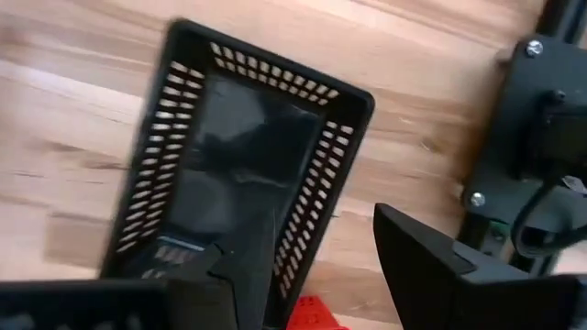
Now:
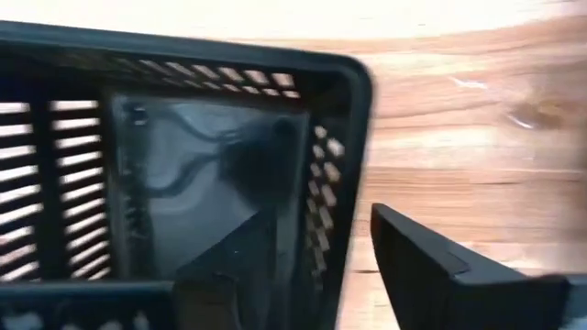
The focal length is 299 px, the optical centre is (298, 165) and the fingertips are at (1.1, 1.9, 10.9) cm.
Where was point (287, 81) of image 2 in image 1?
[333, 95]
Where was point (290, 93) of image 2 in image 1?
[323, 100]
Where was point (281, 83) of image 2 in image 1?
[328, 95]
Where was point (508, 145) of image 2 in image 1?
[417, 156]
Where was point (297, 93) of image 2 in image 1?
[326, 102]
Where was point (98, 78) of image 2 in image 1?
[208, 63]
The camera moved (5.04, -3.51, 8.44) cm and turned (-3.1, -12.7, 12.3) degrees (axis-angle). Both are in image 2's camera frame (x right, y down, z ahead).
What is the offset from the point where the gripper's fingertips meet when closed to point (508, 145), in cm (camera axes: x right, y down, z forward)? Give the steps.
Match in image 1: (417, 156)
Lens distortion: small
Corrected for the turn = (417, 156) rotated by (3.1, 12.7, -12.3) degrees = (496, 101)
Disparity in y = 101 - 145 = -44 px
Pixels from centre = 101 - 165 = -64 px
Depth = (focal length * move down - pixels from centre * move ahead) / disparity = (299 * (-3.51) - (-64) * 8.44) / (-44) = (-1049.49 - (-540.16)) / (-44) = -509.33 / (-44) = 11.6 cm
Right of the camera ≈ 8.3 cm
Down from the camera ≈ -0.8 cm
From the fingertips = (right, down, depth) - fingertips = (8.3, -0.8, 11.6) - (1.1, 1.9, 10.9) = (7.2, -2.7, 0.7) cm
Between the fingers? no
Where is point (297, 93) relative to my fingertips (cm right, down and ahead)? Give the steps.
Match in image 1: (326, 102)
Lens distortion: small
Corrected for the turn = (326, 102) rotated by (3.1, 12.7, -12.3) degrees = (379, 70)
Disparity in x = 379 - 297 = 82 px
Pixels from centre = 379 - 298 = 81 px
Depth = (focal length * move right - pixels from centre * move ahead) / disparity = (299 * 5.04 - 81 * 8.44) / 82 = (1506.96 - 683.64) / 82 = 823.32 / 82 = 10.0 cm
Right of the camera = (x - centre x) * depth / focal length = (297 - 298) * 10.0 / 299 = 0.0 cm
Down from the camera = (y - centre y) * depth / focal length = (93 - 165) * 10.0 / 299 = -2.4 cm
From the fingertips = (right, down, depth) - fingertips = (0.0, -2.4, 10.0) - (1.1, 1.9, 10.9) = (-1.1, -4.3, -0.9) cm
Between the fingers? no
